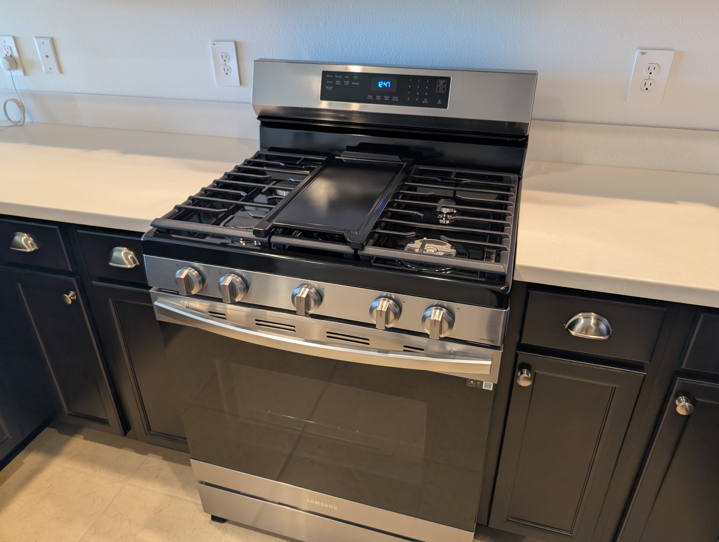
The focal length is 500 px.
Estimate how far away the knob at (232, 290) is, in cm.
101.7
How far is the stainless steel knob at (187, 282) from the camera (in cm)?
104.2
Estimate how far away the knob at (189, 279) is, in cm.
104.2
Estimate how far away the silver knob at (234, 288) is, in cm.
101.7
